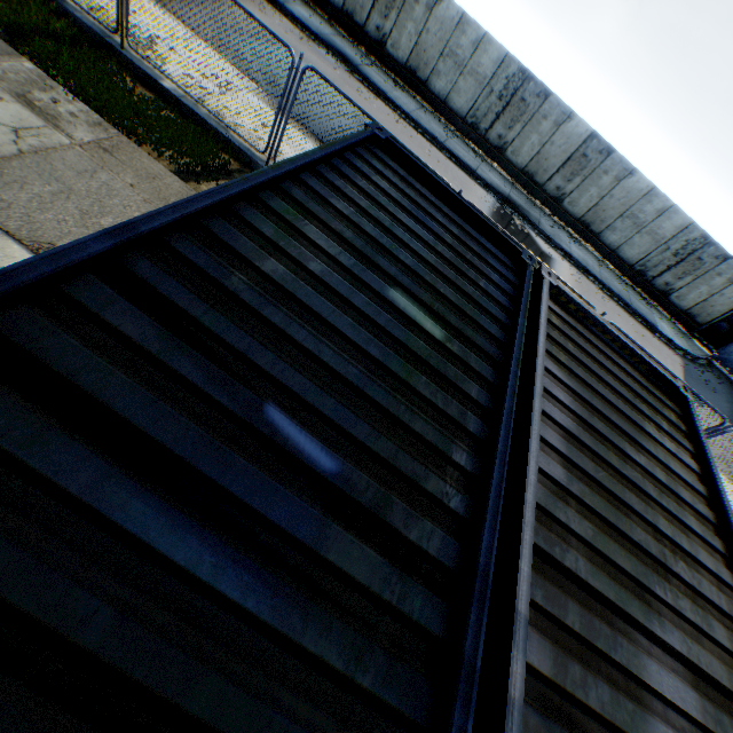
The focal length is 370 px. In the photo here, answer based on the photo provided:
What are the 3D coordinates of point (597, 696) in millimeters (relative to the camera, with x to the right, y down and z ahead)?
(1176, 1684, 1868)

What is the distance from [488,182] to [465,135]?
361 cm

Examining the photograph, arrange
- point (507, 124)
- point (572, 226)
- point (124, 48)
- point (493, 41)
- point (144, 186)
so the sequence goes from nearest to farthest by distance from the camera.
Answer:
point (144, 186)
point (124, 48)
point (493, 41)
point (507, 124)
point (572, 226)

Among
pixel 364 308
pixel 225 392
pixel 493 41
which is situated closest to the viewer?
pixel 225 392

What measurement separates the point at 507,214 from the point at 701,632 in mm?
15912

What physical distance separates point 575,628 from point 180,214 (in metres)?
3.18

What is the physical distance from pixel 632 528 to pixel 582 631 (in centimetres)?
113

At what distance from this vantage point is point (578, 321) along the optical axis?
14.9 ft

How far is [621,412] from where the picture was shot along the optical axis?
12.4ft

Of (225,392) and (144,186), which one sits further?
(144,186)

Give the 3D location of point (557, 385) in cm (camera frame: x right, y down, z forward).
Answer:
(178, 18, 342)

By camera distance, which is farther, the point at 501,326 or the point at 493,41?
the point at 493,41

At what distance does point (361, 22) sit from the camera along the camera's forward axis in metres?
16.7

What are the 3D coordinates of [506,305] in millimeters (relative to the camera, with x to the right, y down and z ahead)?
(1435, -627, 3748)

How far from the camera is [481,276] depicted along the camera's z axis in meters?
3.86

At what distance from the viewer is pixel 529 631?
6.15 feet

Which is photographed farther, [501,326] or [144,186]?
[144,186]

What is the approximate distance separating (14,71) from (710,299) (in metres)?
25.7

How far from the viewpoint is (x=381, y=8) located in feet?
52.8

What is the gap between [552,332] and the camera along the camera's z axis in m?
3.95

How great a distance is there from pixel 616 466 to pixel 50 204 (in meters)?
7.46

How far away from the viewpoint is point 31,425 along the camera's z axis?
51.8 inches

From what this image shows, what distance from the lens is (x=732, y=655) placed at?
2.59 meters
